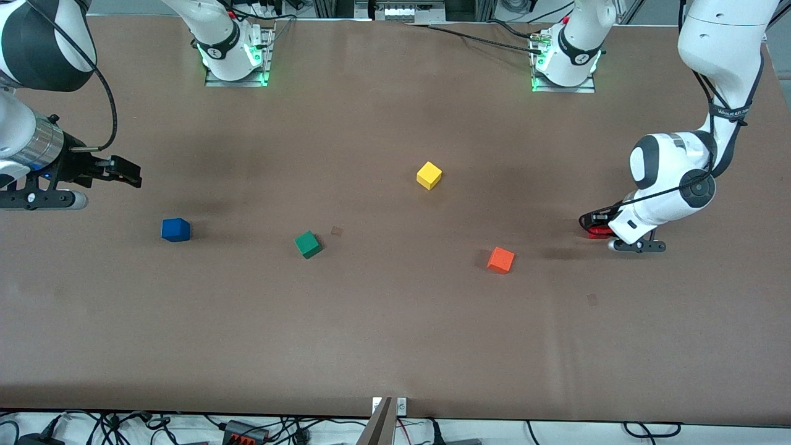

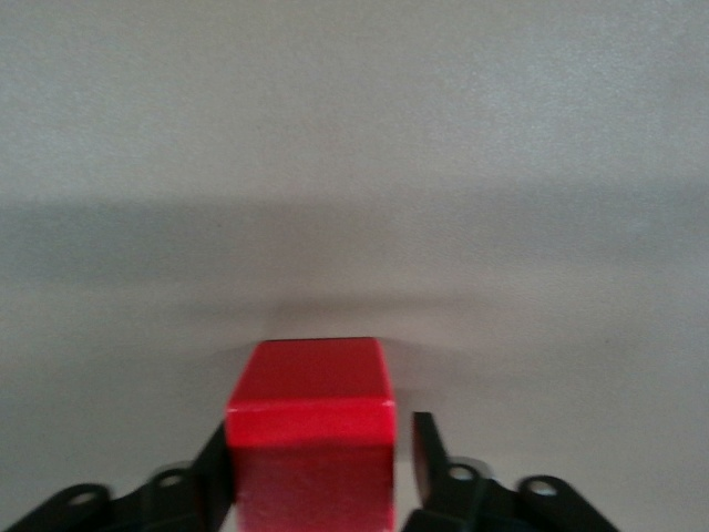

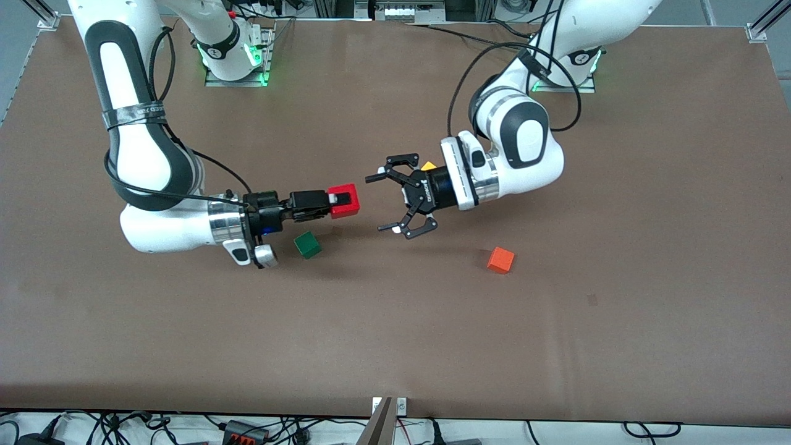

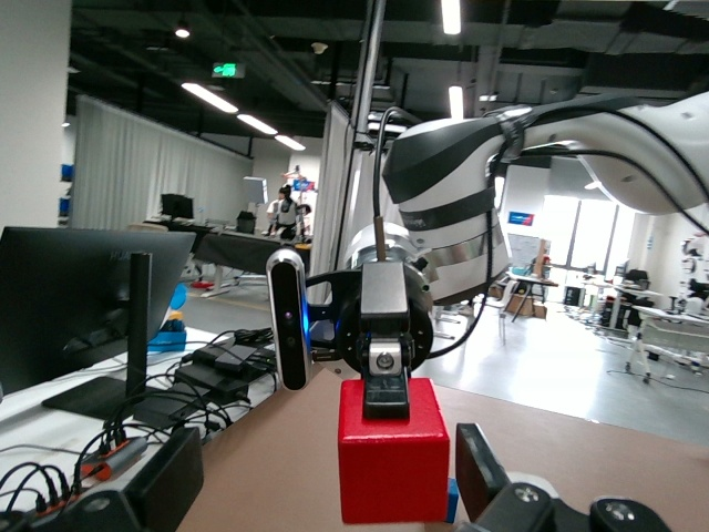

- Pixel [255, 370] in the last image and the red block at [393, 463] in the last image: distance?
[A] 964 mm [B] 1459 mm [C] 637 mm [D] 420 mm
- [A] 964 mm
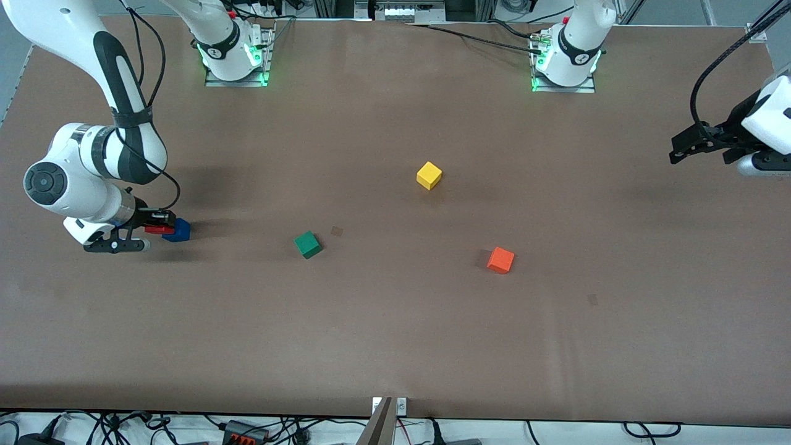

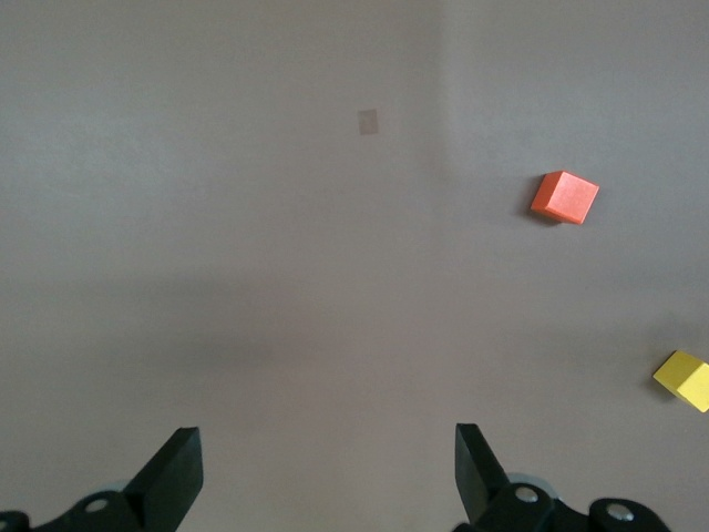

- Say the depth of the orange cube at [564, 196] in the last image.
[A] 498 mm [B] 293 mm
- [A] 498 mm
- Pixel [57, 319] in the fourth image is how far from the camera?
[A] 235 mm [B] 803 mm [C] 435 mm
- [B] 803 mm
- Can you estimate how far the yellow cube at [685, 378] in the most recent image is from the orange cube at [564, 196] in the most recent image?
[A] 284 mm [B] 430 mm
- [A] 284 mm
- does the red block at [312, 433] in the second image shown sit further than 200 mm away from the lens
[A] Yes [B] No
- [B] No
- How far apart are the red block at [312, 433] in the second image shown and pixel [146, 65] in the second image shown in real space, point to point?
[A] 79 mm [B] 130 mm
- [B] 130 mm
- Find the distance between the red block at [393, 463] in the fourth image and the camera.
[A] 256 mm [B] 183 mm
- [A] 256 mm
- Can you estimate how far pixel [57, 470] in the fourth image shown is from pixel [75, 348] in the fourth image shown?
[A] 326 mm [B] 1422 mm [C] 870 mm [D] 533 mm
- [A] 326 mm
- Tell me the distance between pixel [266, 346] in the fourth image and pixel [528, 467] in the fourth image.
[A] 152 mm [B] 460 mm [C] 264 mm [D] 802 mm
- [D] 802 mm
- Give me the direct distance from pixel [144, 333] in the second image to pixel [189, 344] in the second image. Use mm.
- 17 mm.
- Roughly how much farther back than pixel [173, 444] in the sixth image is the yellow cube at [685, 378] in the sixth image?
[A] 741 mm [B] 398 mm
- [B] 398 mm
